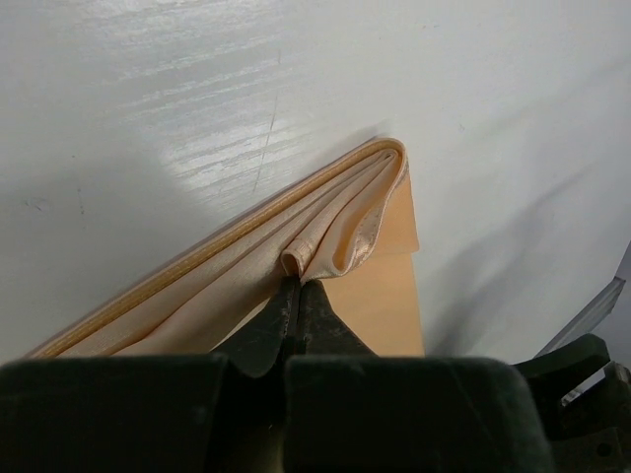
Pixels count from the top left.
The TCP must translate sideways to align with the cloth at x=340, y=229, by 14 mm to the right.
